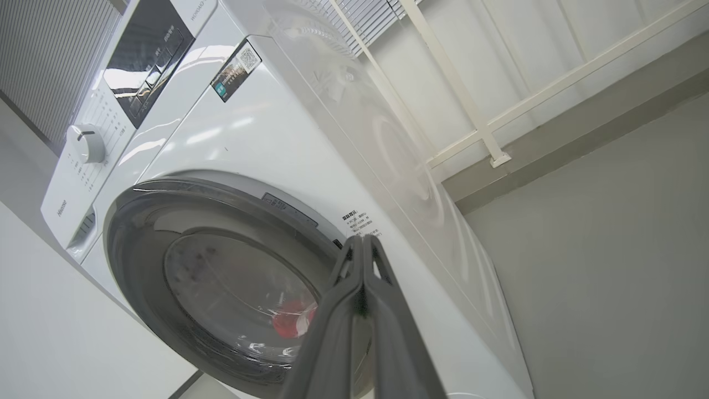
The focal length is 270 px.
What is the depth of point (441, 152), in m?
1.17
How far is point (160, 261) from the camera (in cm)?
45.1
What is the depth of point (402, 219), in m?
0.36
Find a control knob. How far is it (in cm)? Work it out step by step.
Pixel: (86, 143)
Edges: (84, 124), (87, 163)
Size in the image = √((87 - 84)² + (163 - 124)²) = 39 px
Real size ≈ 5.2 cm
Depth = focal length × real size / size in the image = 270 × 5.2 / 39 = 36.0 cm
